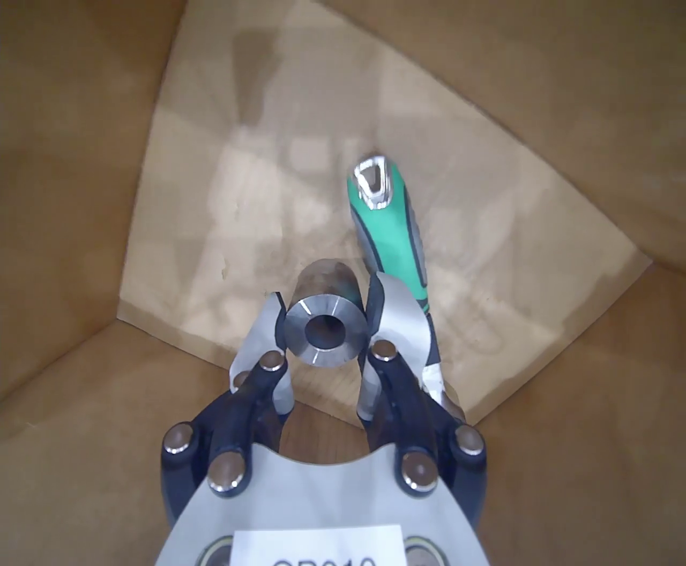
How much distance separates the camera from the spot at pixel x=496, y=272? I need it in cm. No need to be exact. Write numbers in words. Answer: fifteen centimetres
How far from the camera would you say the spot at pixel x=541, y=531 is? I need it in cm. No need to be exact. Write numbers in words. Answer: thirteen centimetres
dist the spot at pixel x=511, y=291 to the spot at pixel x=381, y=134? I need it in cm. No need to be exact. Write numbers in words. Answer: twelve centimetres
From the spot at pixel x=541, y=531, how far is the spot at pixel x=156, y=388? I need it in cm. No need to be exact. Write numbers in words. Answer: twenty-four centimetres
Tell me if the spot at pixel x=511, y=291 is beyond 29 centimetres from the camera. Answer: no
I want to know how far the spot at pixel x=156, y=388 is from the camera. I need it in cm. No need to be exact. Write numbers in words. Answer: sixteen centimetres
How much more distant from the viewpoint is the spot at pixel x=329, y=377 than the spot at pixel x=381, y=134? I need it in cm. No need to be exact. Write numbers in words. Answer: eight centimetres
